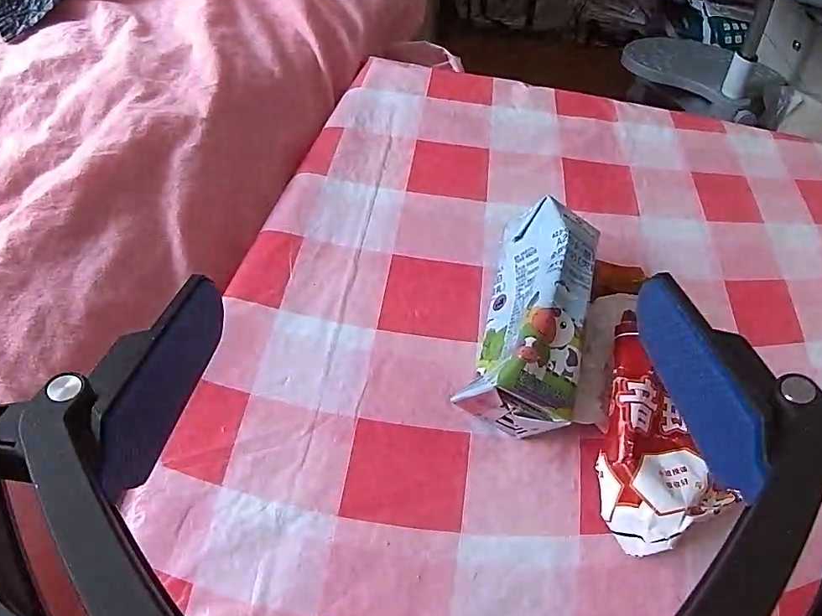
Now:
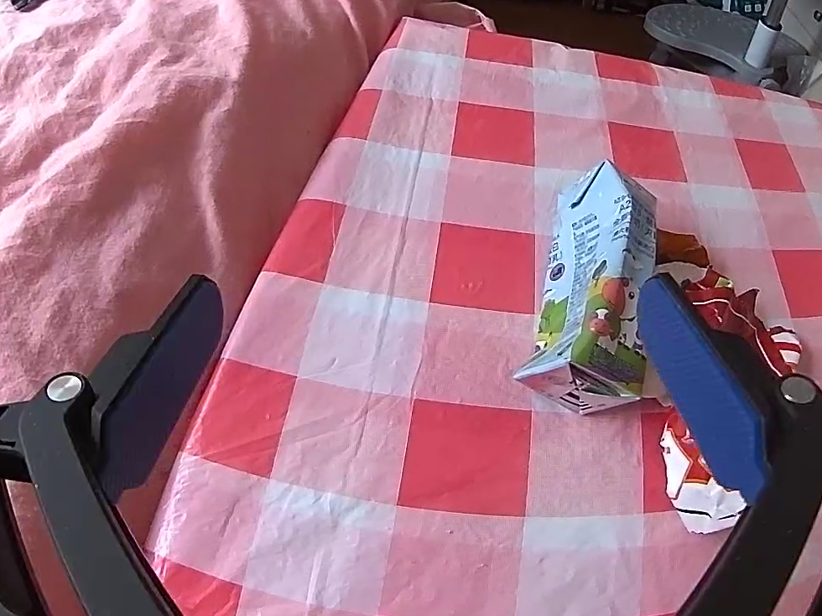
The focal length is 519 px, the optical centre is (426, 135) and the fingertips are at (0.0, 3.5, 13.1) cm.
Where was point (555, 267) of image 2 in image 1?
[498, 297]
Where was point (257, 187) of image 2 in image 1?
[221, 217]
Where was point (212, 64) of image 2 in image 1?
[183, 102]
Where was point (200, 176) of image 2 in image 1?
[168, 206]
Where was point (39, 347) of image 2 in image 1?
[15, 357]
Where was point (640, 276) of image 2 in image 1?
[575, 306]
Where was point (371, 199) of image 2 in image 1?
[327, 231]
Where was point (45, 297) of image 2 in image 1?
[23, 312]
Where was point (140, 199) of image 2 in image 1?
[112, 225]
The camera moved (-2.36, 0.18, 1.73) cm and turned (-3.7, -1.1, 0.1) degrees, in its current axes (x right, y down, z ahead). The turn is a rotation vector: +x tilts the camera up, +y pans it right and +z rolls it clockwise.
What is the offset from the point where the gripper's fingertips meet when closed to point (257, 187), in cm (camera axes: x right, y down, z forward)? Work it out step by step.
Match in image 1: (221, 217)
Lens distortion: too large to triangulate
Depth by eye ≈ 29.9 cm
Right of the camera ≈ -10.2 cm
Down from the camera ≈ 3.1 cm
Offset = (right, down, depth) − fingertips = (-10.2, 3.1, 29.9) − (0.0, 3.5, 13.1) = (-10.2, -0.4, 16.8) cm
Between the fingers? no
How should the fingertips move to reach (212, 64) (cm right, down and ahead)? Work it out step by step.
Match in image 1: (183, 102)
Lens distortion: too large to triangulate
Depth by eye ≈ 33.1 cm
Right of the camera ≈ -14.6 cm
Down from the camera ≈ -4.8 cm
Offset = (right, down, depth) − fingertips = (-14.6, -4.8, 33.1) − (0.0, 3.5, 13.1) = (-14.6, -8.3, 20.0) cm
Between the fingers? no
